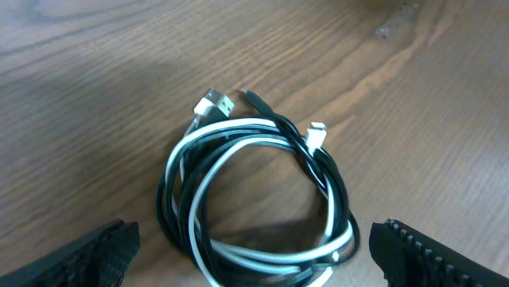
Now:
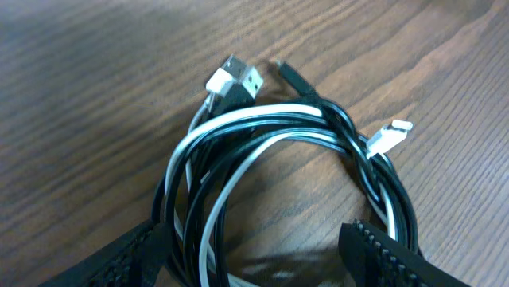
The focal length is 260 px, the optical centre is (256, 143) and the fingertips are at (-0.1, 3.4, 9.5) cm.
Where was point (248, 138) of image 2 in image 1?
[222, 143]
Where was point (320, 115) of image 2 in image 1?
[274, 125]
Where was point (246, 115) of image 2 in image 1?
[220, 127]
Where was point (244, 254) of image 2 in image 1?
[224, 229]
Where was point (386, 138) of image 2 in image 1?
[313, 136]
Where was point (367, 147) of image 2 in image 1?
[306, 145]
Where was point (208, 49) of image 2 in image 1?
[195, 85]
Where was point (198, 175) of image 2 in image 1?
[188, 171]
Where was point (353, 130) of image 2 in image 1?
[297, 134]
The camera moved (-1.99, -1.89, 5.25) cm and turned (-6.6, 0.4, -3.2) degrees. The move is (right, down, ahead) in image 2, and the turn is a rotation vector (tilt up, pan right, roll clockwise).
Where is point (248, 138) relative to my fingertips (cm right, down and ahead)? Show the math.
Match in image 1: (222, 143)
Lens distortion: small
Corrected for the turn = (222, 143) rotated by (6.6, -0.4, 3.2) degrees = (221, 111)
Disparity in x = 221 - 248 = -27 px
Pixels from centre = 221 - 256 = -35 px
Depth = (focal length * move right - pixels from centre * move ahead) / disparity = (260 * (-1.99) - (-35) * 5.25) / (-27) = (-517.4 - (-183.75)) / (-27) = -333.65 / (-27) = 12.4 cm
Right of the camera = (x - centre x) * depth / focal length = (248 - 256) * 12.4 / 260 = -0.4 cm
Down from the camera = (y - centre y) * depth / focal length = (138 - 143) * 12.4 / 260 = -0.2 cm
Offset = (right, down, depth) - fingertips = (-0.4, -0.2, 12.4) - (-0.1, 3.4, 9.5) = (-0.3, -3.6, 2.9) cm
Would closing now pinch that exact spot? no
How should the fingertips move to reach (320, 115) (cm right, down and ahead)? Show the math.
Match in image 1: (274, 125)
Lens distortion: small
Corrected for the turn = (274, 125) rotated by (6.6, -0.4, 3.2) degrees = (274, 96)
Disparity in x = 274 - 320 = -46 px
Pixels from centre = 274 - 256 = 18 px
Depth = (focal length * move right - pixels from centre * move ahead) / disparity = (260 * (-1.99) - 18 * 5.25) / (-46) = (-517.4 - 94.5) / (-46) = -611.9 / (-46) = 13.3 cm
Right of the camera = (x - centre x) * depth / focal length = (320 - 256) * 13.3 / 260 = 3.3 cm
Down from the camera = (y - centre y) * depth / focal length = (115 - 143) * 13.3 / 260 = -1.4 cm
Offset = (right, down, depth) - fingertips = (3.3, -1.4, 13.3) - (-0.1, 3.4, 9.5) = (3.4, -4.8, 3.8) cm
Would closing now pinch that exact spot? no
